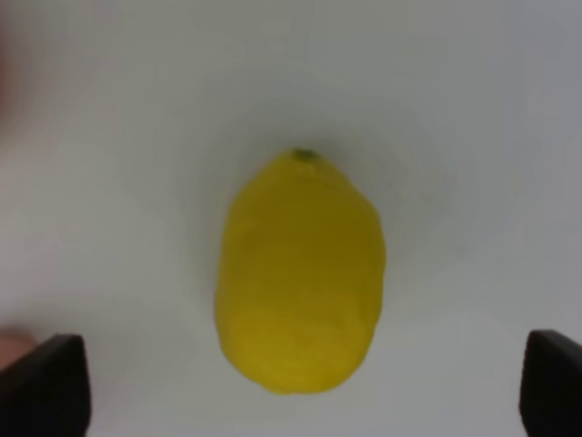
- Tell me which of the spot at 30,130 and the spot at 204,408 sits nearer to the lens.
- the spot at 30,130
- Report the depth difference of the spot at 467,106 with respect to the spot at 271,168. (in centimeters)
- 4.1 centimetres
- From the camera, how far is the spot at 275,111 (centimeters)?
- 21.8 centimetres
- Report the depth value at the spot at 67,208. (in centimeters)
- 21.4 centimetres
